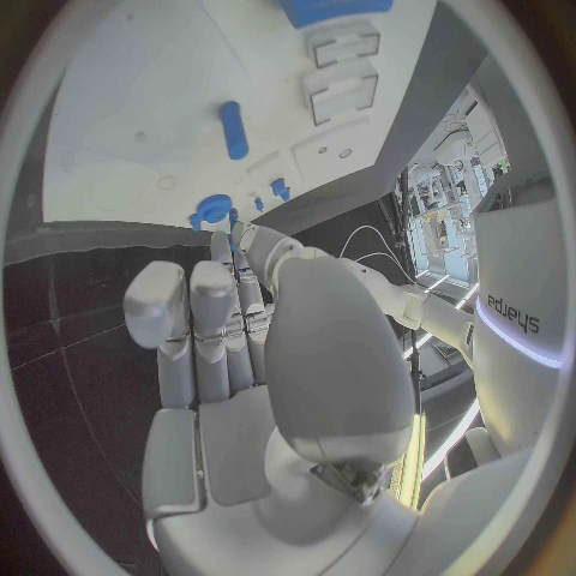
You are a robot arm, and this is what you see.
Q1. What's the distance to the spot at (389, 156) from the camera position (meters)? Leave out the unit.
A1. 0.269

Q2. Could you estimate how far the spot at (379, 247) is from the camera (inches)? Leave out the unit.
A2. 27.0

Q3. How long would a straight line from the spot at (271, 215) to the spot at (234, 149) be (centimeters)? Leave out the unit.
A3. 33.2

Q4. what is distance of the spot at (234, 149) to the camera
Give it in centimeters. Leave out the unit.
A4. 10.0

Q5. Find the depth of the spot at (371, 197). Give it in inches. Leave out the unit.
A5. 21.7

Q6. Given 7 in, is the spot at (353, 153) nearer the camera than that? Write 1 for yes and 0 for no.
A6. 0

